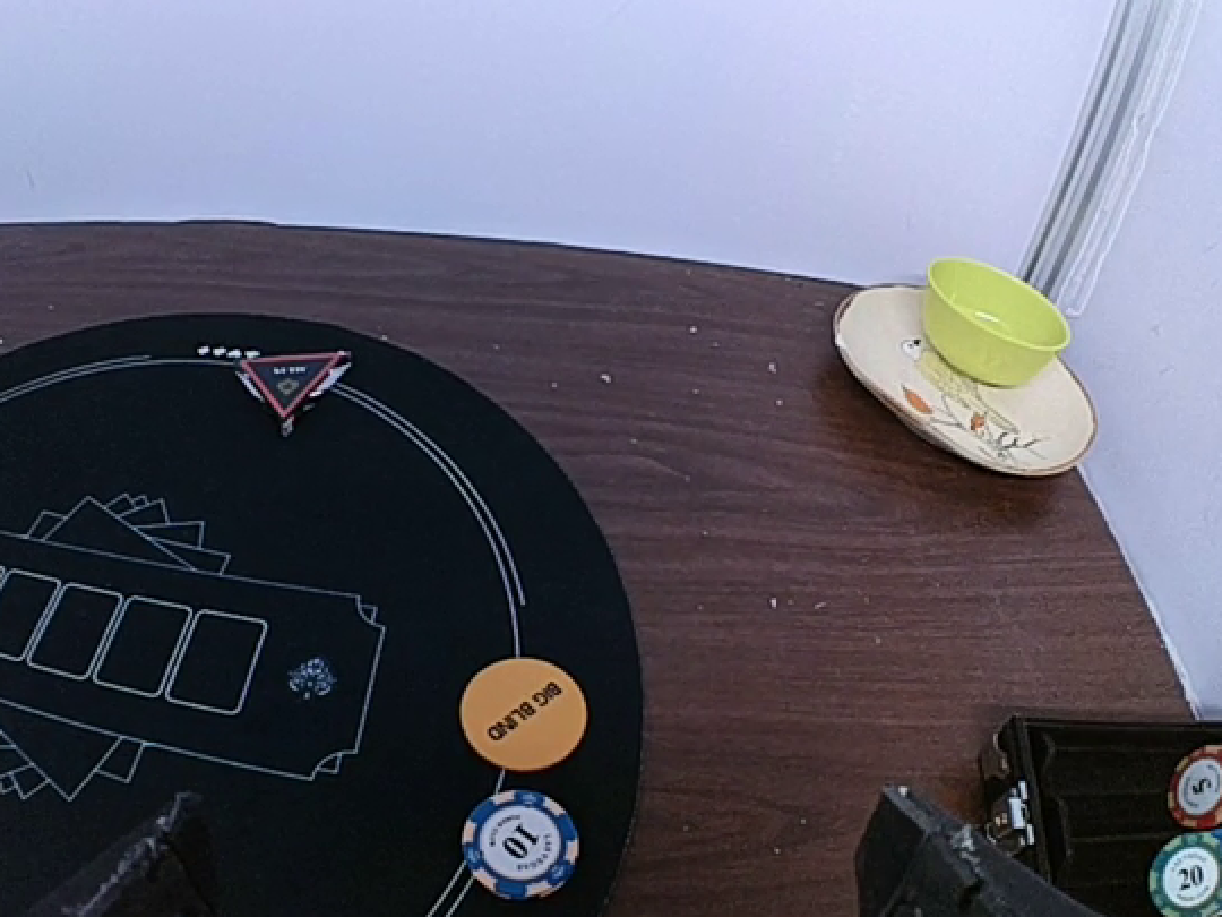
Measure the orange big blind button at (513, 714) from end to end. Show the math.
Actual span ≈ 4.9 cm
Edges: (460, 714), (587, 714)
Span in pixels = 587 − 460 = 127 px
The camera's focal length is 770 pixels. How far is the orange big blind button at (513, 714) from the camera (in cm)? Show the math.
Distance = focal length × actual span ÷ span in pixels = 770 × 4.9 ÷ 127 = 29.7 cm
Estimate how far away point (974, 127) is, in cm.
48.7
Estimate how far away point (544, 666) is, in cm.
29.8
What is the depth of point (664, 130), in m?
0.517
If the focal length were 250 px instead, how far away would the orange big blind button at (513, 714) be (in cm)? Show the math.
Distance = focal length × actual span ÷ span in pixels = 250 × 4.9 ÷ 127 = 9.6 cm
